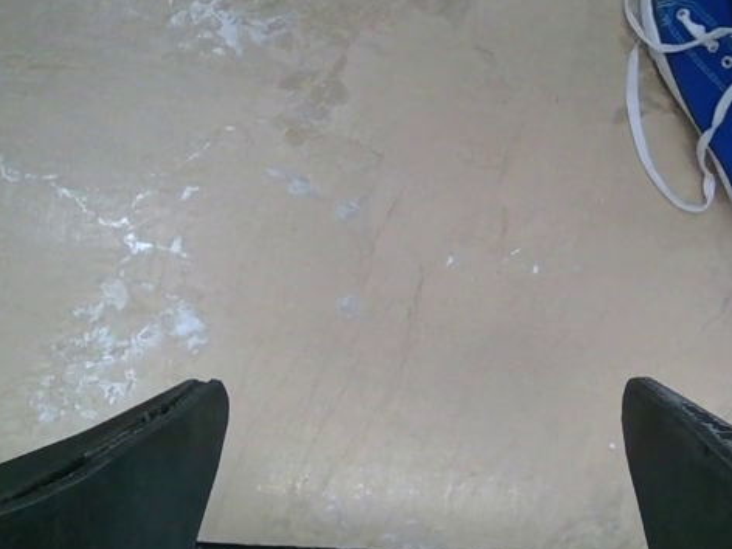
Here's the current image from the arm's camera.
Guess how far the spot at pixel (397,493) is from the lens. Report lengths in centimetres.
About 50.4 centimetres.
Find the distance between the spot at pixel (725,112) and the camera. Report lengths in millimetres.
About 499 millimetres.
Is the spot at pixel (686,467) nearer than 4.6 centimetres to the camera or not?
No.
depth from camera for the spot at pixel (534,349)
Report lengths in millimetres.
About 521 millimetres.
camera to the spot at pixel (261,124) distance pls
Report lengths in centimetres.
About 47.9 centimetres.
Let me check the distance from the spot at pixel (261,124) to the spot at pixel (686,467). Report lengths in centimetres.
About 41.9 centimetres.
